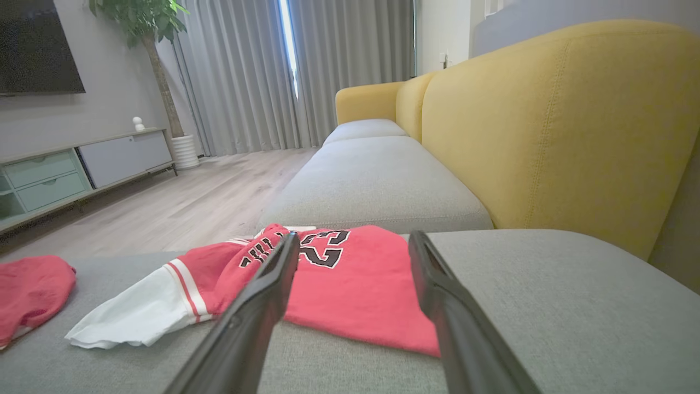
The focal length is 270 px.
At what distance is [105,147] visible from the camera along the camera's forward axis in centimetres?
199.6

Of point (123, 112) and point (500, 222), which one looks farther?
point (123, 112)

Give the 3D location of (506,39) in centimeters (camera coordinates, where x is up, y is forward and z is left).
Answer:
(77.6, 113.3, -67.1)

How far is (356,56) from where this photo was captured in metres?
3.191

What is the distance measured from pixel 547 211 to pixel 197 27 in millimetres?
4115

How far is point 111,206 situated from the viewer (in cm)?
204.5

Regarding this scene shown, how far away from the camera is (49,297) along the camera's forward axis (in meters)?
0.318

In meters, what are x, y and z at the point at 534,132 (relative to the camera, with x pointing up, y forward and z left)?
(0.157, 0.483, -0.334)

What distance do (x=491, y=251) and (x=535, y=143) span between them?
26.3 centimetres

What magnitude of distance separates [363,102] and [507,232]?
2.454 metres

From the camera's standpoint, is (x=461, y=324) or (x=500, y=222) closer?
(x=461, y=324)

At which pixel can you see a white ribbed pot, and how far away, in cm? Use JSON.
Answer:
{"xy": [185, 152], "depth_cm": 297.1}

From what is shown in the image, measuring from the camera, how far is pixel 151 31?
2615 millimetres

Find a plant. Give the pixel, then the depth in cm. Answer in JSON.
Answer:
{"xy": [144, 16], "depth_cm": 247.9}

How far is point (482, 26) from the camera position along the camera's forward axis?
1364 mm

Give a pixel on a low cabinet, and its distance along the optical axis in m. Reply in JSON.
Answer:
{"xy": [82, 170], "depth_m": 1.823}

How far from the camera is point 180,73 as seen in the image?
3.299 metres

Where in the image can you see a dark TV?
(39, 46)

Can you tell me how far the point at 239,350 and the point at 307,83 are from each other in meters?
3.735

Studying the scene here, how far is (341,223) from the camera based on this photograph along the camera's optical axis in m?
0.592

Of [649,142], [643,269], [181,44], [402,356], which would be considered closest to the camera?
[402,356]
